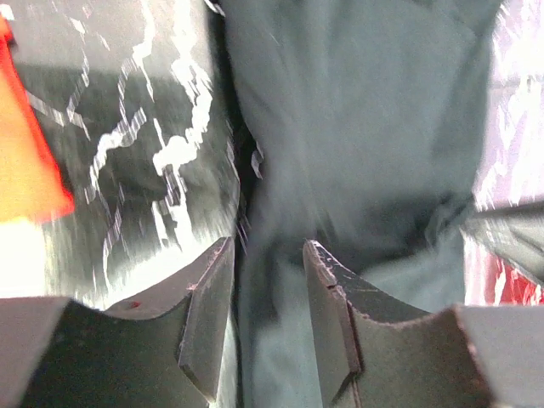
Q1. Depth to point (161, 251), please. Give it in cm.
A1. 17.8 cm

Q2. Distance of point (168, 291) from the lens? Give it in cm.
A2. 8.7 cm

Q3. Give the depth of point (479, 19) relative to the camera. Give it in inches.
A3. 11.2 in

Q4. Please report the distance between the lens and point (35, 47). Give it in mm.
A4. 136 mm

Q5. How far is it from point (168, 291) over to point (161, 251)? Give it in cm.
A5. 9.7 cm

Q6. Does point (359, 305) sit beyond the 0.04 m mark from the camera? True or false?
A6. true

